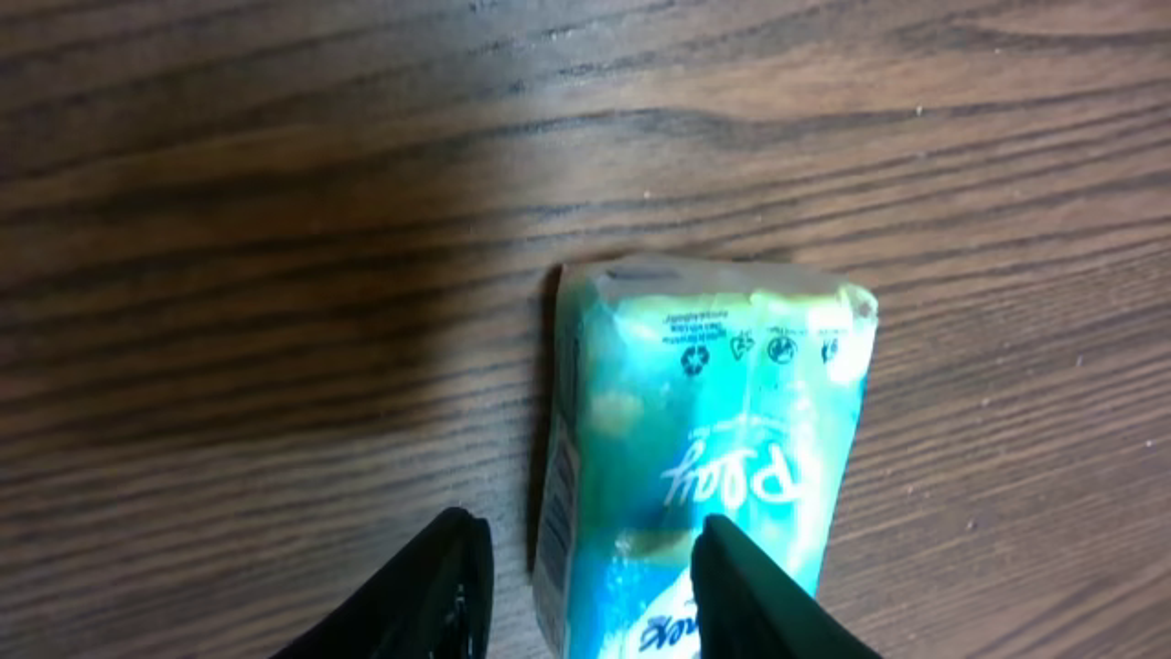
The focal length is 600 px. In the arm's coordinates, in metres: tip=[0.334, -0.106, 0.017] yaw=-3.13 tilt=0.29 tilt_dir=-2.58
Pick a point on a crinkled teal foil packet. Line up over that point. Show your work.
Crinkled teal foil packet: pixel (714, 350)
Spot straight below the gripper: (578, 533)
Offset right in the picture: about 0.020 m
Offset up in the picture: about 0.031 m
Picture right, in the arm's axes = (cos(yaw), sin(yaw)) = (cos(-3.13), sin(-3.13)) = (-1.000, -0.012)
Picture up, in the arm's axes = (-sin(yaw), cos(yaw)) = (0.012, -1.000)
Move = offset right * picture right + offset up * picture up = 0.020 * (-1.000, -0.012) + 0.031 * (0.012, -1.000) = (-0.020, -0.031) m
New position = tip + move = (0.334, -0.106) + (-0.020, -0.031) = (0.314, -0.137) m
Length of the move = sqrt((-0.020)^2 + (-0.031)^2) = 0.037 m
Lined up to begin with (within 0.02 m)? 0.037 >= 0.02, so no
